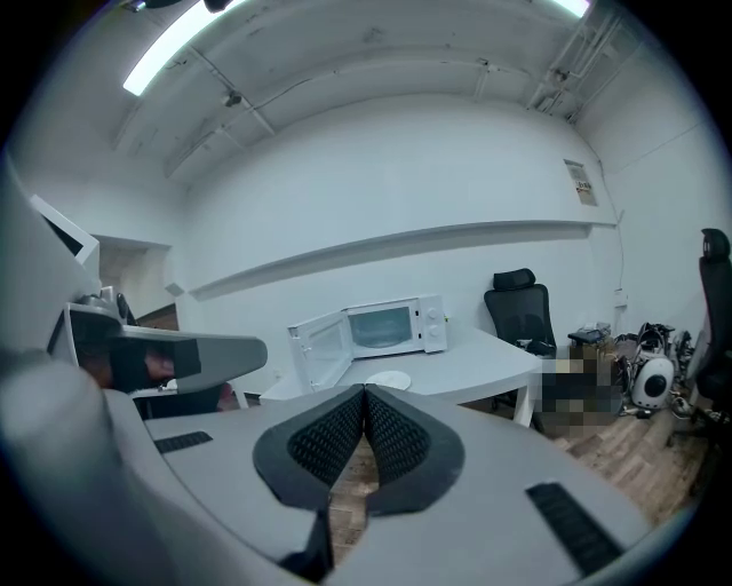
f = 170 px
Q: Give an estimate of the distance between pixel column 446, row 351 and the plate located at column 391, row 380. Report lengths in millimeters. Number only.
A: 307
Q: Not the pixel distance, the real one: how far is pixel column 470, row 163 from pixel column 331, row 239 (millimeters)? Number only.
A: 1380
Q: From the camera, how far is the plate located at column 391, row 380 (millimeters)? Number only.
A: 542
Q: Say the depth of pixel column 468, row 274. Report lengths in millimeters. Number only.
A: 1318
Q: I want to know how far pixel column 470, row 163 is from the camera. Report lengths in millimeters. Number only.
A: 1130
Q: Please report the distance between the lens and pixel column 446, row 351. Report lengths in millimeters. Number only.
A: 694
Q: How far into the scene is pixel column 479, row 244, counting from the camera (millimeters)? Number only.
A: 1292
